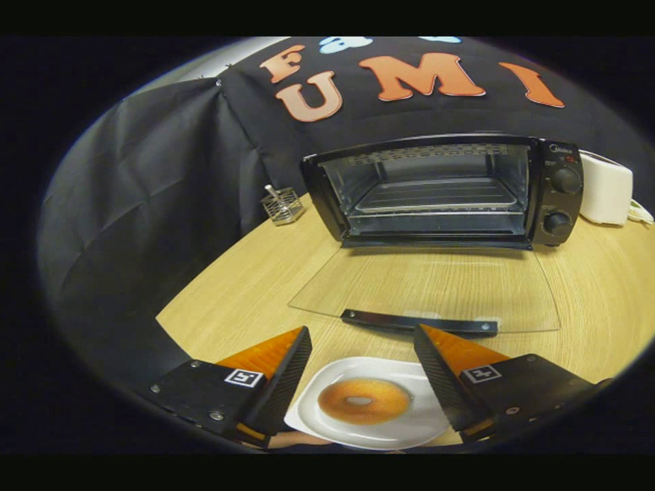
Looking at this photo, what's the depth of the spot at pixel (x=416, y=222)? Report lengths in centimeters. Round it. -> 32 centimeters
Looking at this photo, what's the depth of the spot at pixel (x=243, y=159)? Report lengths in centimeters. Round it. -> 88 centimeters
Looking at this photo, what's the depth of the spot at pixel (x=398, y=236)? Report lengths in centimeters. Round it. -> 33 centimeters
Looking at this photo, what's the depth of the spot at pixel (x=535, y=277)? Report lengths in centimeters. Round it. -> 18 centimeters
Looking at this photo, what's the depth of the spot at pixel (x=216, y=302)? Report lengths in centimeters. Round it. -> 41 centimeters
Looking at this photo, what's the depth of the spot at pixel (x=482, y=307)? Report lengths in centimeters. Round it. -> 19 centimeters
